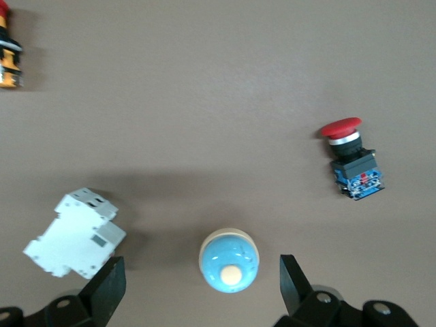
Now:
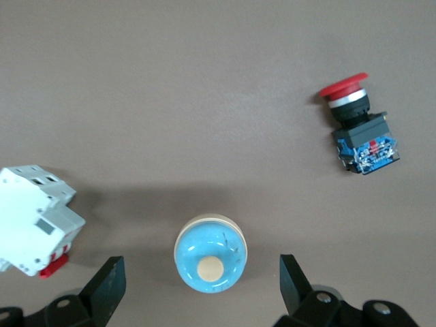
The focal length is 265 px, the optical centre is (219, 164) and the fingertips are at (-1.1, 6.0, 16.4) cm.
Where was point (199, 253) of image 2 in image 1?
[222, 262]
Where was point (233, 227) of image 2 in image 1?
[248, 240]
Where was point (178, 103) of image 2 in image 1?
[202, 134]
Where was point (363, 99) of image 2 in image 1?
[357, 140]
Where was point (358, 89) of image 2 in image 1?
[353, 132]
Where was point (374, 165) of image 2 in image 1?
[363, 193]
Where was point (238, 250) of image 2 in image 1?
[253, 260]
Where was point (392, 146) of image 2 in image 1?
[378, 177]
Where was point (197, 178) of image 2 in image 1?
[218, 198]
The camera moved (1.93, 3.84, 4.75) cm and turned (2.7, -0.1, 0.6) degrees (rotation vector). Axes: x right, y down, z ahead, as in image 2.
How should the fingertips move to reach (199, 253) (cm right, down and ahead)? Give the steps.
Same point in image 1: (222, 262)
Lens distortion: small
Corrected for the turn = (222, 262) rotated by (-2.7, 0.1, -0.6) degrees = (224, 276)
Parallax in x = 224 − 199 = 25 px
Pixels from centre = 224 − 219 = 5 px
Depth = (focal length × move right − pixels from centre × move ahead) ÷ parallax = (265 × 1.93 − 5 × 4.75) ÷ 25 = (511.45 − 23.75) ÷ 25 = 487.7 ÷ 25 = 19.5 cm
Right of the camera = (x − centre x) × depth ÷ focal length = (199 − 219) × 19.5 ÷ 265 = -1.5 cm
Down from the camera = (y − centre y) × depth ÷ focal length = (253 − 164) × 19.5 ÷ 265 = 6.5 cm
From the fingertips = (right, down, depth) − fingertips = (-1.5, 6.5, 19.5) − (-1.1, 6.0, 16.4) = (-0.4, 0.5, 3.1) cm
Between the fingers? no
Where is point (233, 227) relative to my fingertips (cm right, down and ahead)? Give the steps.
Same point in image 1: (248, 240)
Lens distortion: small
Corrected for the turn = (248, 240) rotated by (-2.7, 0.1, -0.6) degrees = (250, 253)
Parallax in y = 253 − 227 = 26 px
Pixels from centre = 253 − 164 = 89 px
Depth = (focal length × move down − pixels from centre × move ahead) ÷ parallax = (265 × 3.84 − 89 × 4.75) ÷ 26 = (1017.6 − 422.75) ÷ 26 = 594.85 ÷ 26 = 22.9 cm
Right of the camera = (x − centre x) × depth ÷ focal length = (233 − 219) × 22.9 ÷ 265 = 1.2 cm
Down from the camera = (y − centre y) × depth ÷ focal length = (227 − 164) × 22.9 ÷ 265 = 5.4 cm
From the fingertips = (right, down, depth) − fingertips = (1.2, 5.4, 22.9) − (-1.1, 6.0, 16.4) = (2.3, -0.6, 6.5) cm
Between the fingers? no
